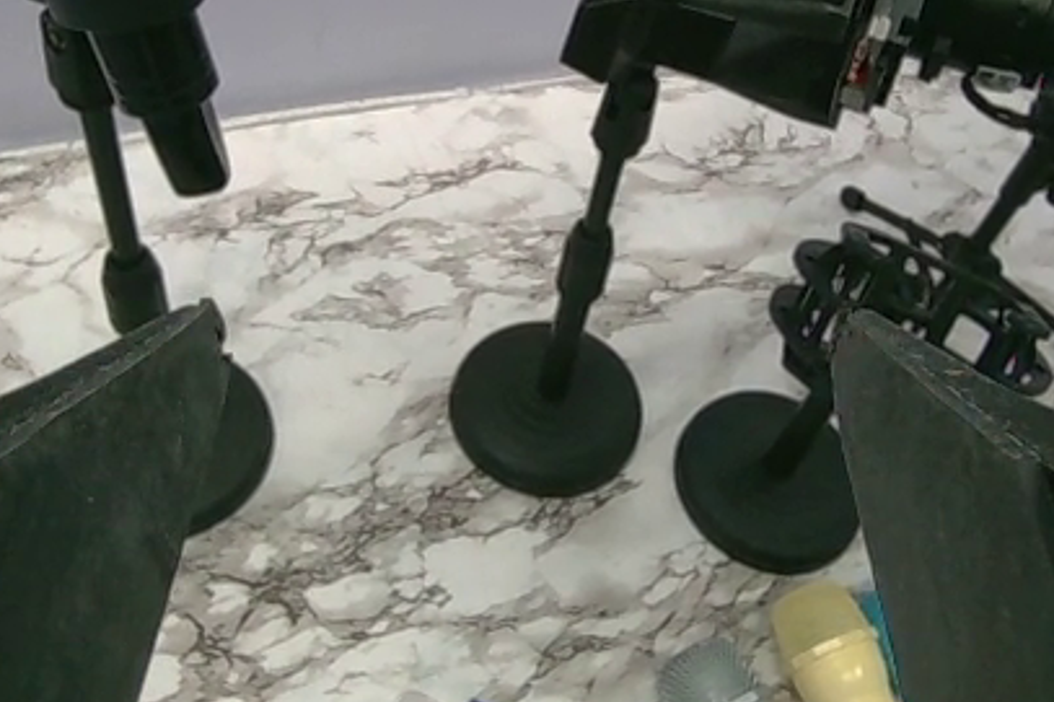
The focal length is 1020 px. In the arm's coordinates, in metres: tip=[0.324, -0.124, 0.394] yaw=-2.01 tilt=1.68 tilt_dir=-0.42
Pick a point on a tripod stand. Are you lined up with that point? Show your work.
Tripod stand: at (765, 493)
Spot straight below the gripper: below the picture
Error right in the picture ≈ 0.186 m
Error up in the picture ≈ 0.198 m
Picture right, in the arm's axes = (cos(yaw), sin(yaw)) = (cos(-2.01), sin(-2.01)) = (-0.425, -0.905)
Picture up, in the arm's axes = (-sin(yaw), cos(yaw)) = (0.905, -0.425)
Move = error right × picture right + error up × picture up = 0.186 × (-0.425, -0.905) + 0.198 × (0.905, -0.425) = (0.100, -0.252) m
New position = tip + move = (0.324, -0.124) + (0.100, -0.252) = (0.424, -0.376) m
Length of the move = √(0.100² + (-0.252)²) = 0.271 m
Lined up (within 0.02 m)? 0.271 ≥ 0.02, so no
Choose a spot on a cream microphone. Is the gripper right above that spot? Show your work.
Cream microphone: at (824, 635)
Spot straight below the gripper: below the picture
Error right in the picture ≈ 0.195 m
Error up in the picture ≈ 0.109 m
Picture right, in the arm's axes = (cos(yaw), sin(yaw)) = (cos(-2.01), sin(-2.01)) = (-0.425, -0.905)
Picture up, in the arm's axes = (-sin(yaw), cos(yaw)) = (0.905, -0.425)
Move = error right × picture right + error up × picture up = 0.195 × (-0.425, -0.905) + 0.109 × (0.905, -0.425) = (0.016, -0.223) m
New position = tip + move = (0.324, -0.124) + (0.016, -0.223) = (0.340, -0.347) m
Length of the move = √(0.016² + (-0.223)²) = 0.224 m
Lined up (within 0.02 m)? 0.224 ≥ 0.02, so no
